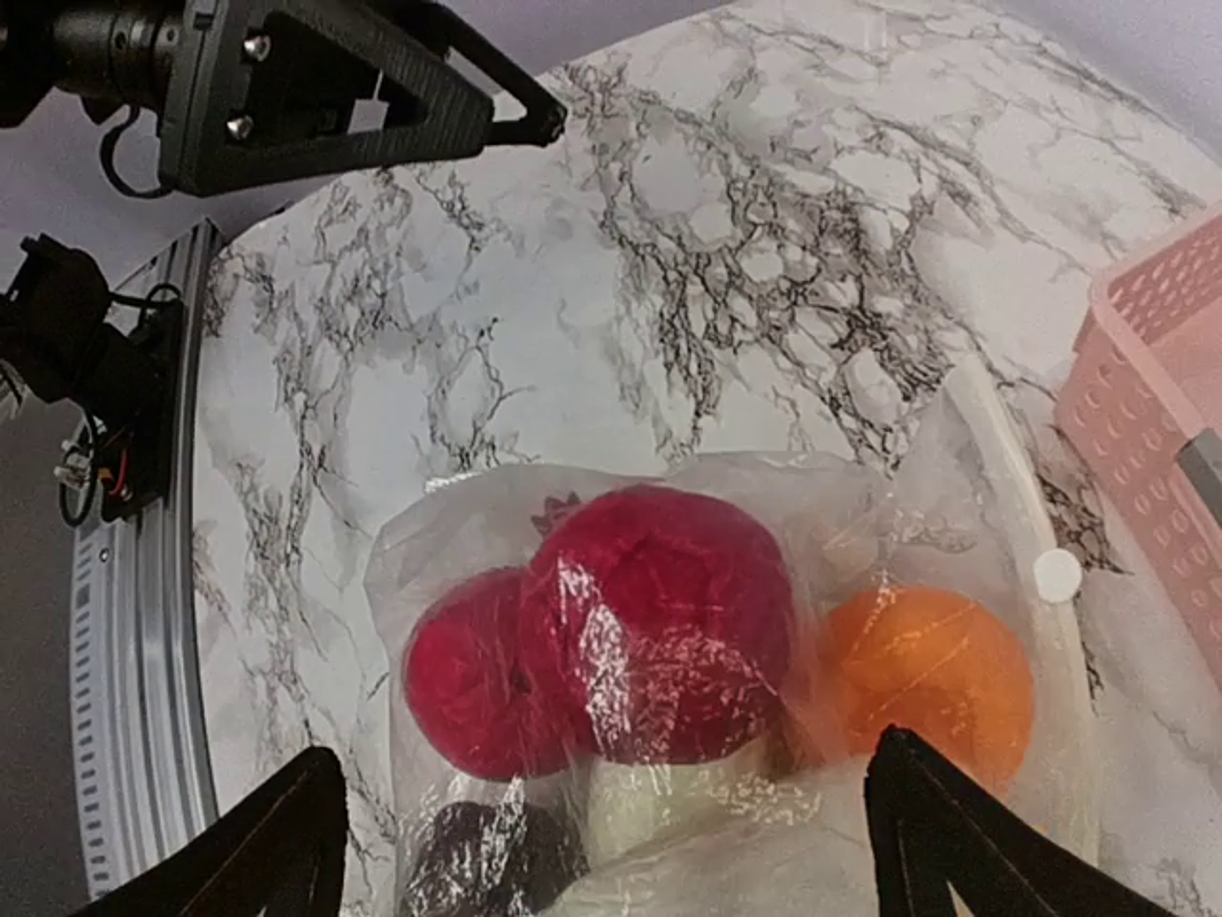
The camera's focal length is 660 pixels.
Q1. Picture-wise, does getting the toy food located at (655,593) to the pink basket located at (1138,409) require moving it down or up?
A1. up

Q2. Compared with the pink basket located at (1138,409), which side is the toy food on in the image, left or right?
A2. left

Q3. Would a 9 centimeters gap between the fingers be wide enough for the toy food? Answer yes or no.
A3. yes

